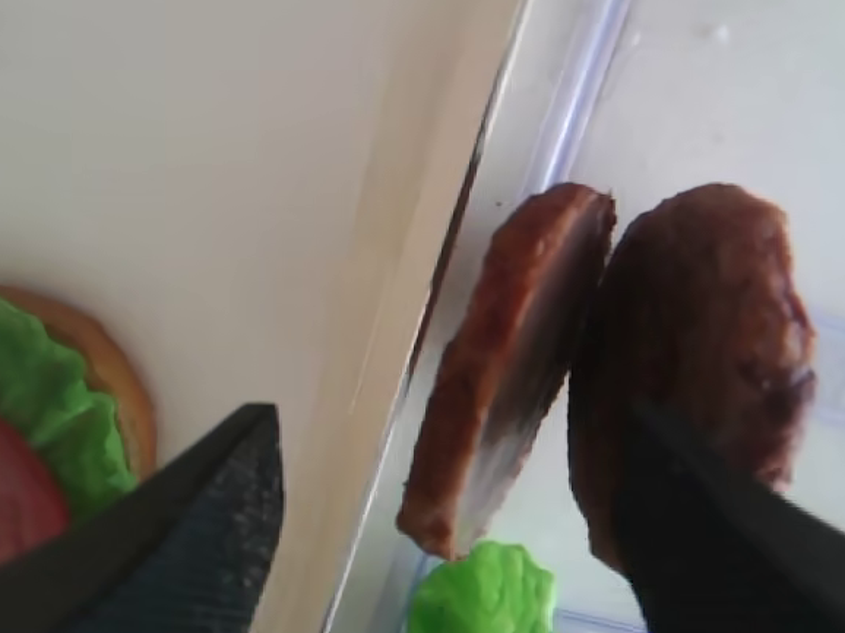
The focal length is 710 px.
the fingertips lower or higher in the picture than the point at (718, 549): higher
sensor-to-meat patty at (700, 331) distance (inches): 5
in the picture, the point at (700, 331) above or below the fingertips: above
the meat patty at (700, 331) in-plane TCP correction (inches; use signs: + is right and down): [2, -1]
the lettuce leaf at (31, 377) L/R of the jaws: left
